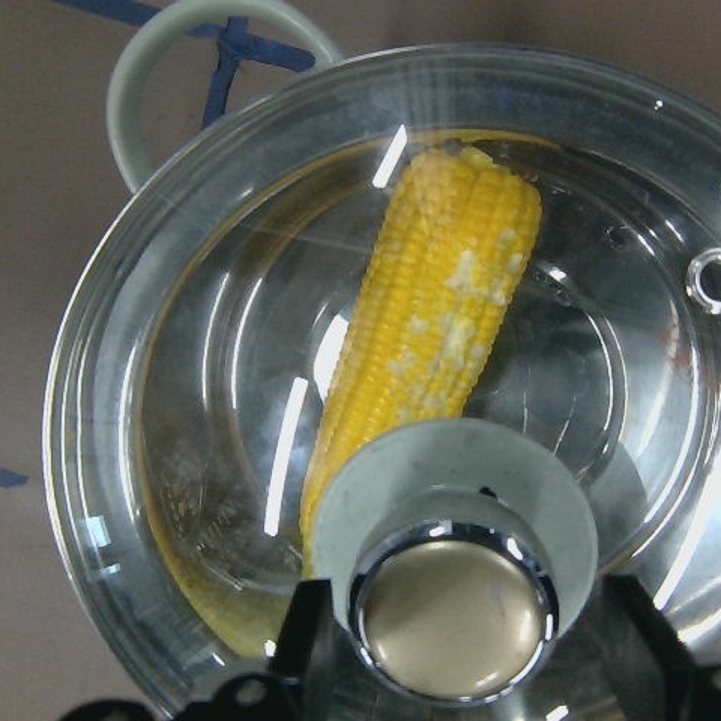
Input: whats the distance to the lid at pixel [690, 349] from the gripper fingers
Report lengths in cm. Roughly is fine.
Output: about 15 cm
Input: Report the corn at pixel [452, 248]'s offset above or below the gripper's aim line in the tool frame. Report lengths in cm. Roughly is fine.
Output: up: 9 cm
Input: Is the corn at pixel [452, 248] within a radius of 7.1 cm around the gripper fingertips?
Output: no
